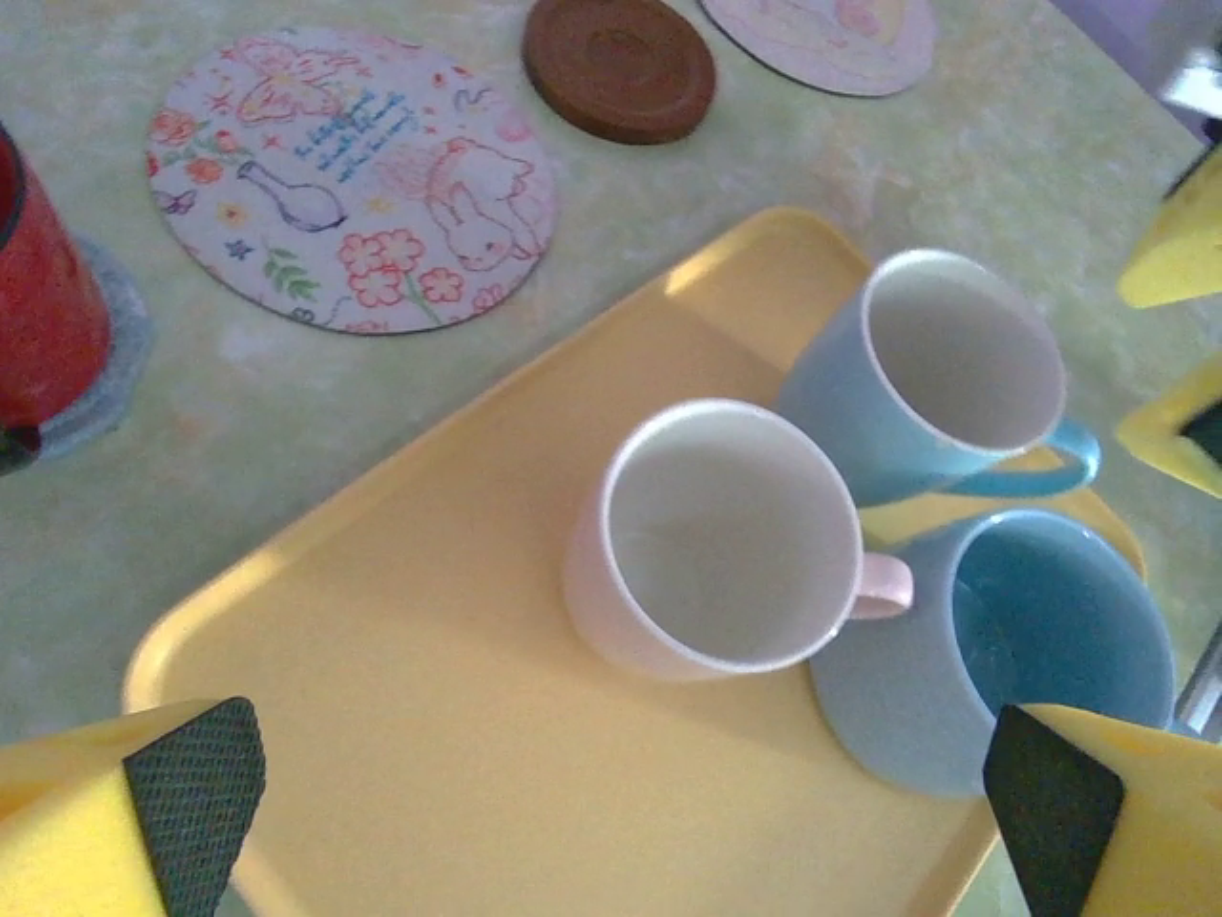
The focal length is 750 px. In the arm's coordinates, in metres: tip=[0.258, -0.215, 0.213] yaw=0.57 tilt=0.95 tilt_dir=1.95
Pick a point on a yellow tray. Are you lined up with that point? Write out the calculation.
Yellow tray: pixel (464, 768)
Going straight down, the gripper lands at: (486, 754)
Offset right in the picture ≈ -0.007 m
Offset up in the picture ≈ -0.005 m
Picture right, in the arm's axes = (cos(yaw), sin(yaw)) = (cos(0.57), sin(0.57)) = (0.842, 0.540)
Picture up, in the arm's axes = (-sin(yaw), cos(yaw)) = (-0.540, 0.842)
Move = offset right × picture right + offset up × picture up = -0.007 × (0.842, 0.540) + (-0.005) × (-0.540, 0.842) = (-0.003, -0.008) m
Target = tip + move = (0.258, -0.215) + (-0.003, -0.008) = (0.255, -0.223) m
Distance to move = √((-0.003)² + (-0.008)²) = 0.009 m
Lined up (within 0.02 m)? 0.009 < 0.02, so yes
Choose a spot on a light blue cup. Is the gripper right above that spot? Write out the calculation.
Light blue cup: pixel (1028, 612)
Going straight down, the gripper lands at: (486, 754)
Offset right in the picture ≈ 0.212 m
Offset up in the picture ≈ 0.057 m
Picture right, in the arm's axes = (cos(yaw), sin(yaw)) = (cos(0.57), sin(0.57)) = (0.842, 0.540)
Picture up, in the arm's axes = (-sin(yaw), cos(yaw)) = (-0.540, 0.842)
Move = offset right × picture right + offset up × picture up = 0.212 × (0.842, 0.540) + 0.057 × (-0.540, 0.842) = (0.148, 0.162) m
Target = tip + move = (0.258, -0.215) + (0.148, 0.162) = (0.406, -0.053) m
Distance to move = √(0.148² + 0.162²) = 0.219 m
Lined up (within 0.02 m)? 0.219 ≥ 0.02, so no
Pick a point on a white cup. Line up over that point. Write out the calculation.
White cup: pixel (715, 564)
Going straight down, the gripper lands at: (486, 754)
Offset right in the picture ≈ 0.082 m
Offset up in the picture ≈ 0.070 m
Picture right, in the arm's axes = (cos(yaw), sin(yaw)) = (cos(0.57), sin(0.57)) = (0.842, 0.540)
Picture up, in the arm's axes = (-sin(yaw), cos(yaw)) = (-0.540, 0.842)
Move = offset right × picture right + offset up × picture up = 0.082 × (0.842, 0.540) + 0.070 × (-0.540, 0.842) = (0.031, 0.103) m
Target = tip + move = (0.258, -0.215) + (0.031, 0.103) = (0.289, -0.112) m
Distance to move = √(0.031² + 0.103²) = 0.108 m
Lined up before moving (within 0.02 m)? 0.108 ≥ 0.02, so no
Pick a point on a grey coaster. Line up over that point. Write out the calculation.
Grey coaster: pixel (100, 409)
Going straight down, the gripper lands at: (486, 754)
Offset right in the picture ≈ -0.152 m
Offset up in the picture ≈ 0.114 m
Picture right, in the arm's axes = (cos(yaw), sin(yaw)) = (cos(0.57), sin(0.57)) = (0.842, 0.540)
Picture up, in the arm's axes = (-sin(yaw), cos(yaw)) = (-0.540, 0.842)
Move = offset right × picture right + offset up × picture up = -0.152 × (0.842, 0.540) + 0.114 × (-0.540, 0.842) = (-0.190, 0.014) m
Target = tip + move = (0.258, -0.215) + (-0.190, 0.014) = (0.068, -0.201) m
Distance to move = √((-0.190)² + 0.014²) = 0.191 m
Lined up before moving (within 0.02 m)? 0.191 ≥ 0.02, so no
